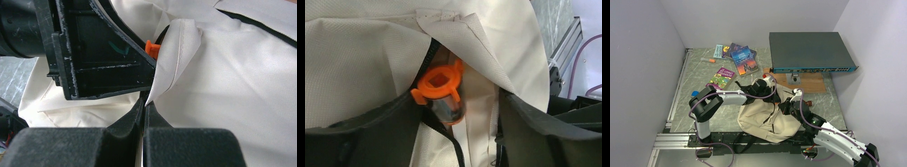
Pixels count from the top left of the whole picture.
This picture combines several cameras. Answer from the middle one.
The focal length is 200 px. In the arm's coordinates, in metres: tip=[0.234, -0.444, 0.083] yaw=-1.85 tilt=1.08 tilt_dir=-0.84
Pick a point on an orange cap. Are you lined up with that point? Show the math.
Orange cap: at (440, 89)
Spot straight below the gripper: (460, 90)
Gap right in the image ≈ -0.029 m
Gap up in the image ≈ 0.005 m
Image right, in the arm's axes = (cos(yaw), sin(yaw)) = (cos(-1.85), sin(-1.85)) = (-0.276, -0.961)
Image up, in the arm's axes = (-sin(yaw), cos(yaw)) = (0.961, -0.276)
Move = gap right × image right + gap up × image up = -0.029 × (-0.276, -0.961) + 0.005 × (0.961, -0.276) = (0.013, 0.026) m
New position = tip + move = (0.234, -0.444) + (0.013, 0.026) = (0.247, -0.418) m
Distance to move = √(0.013² + 0.026²) = 0.029 m
Lined up (within 0.02 m)? 0.029 ≥ 0.02, so no
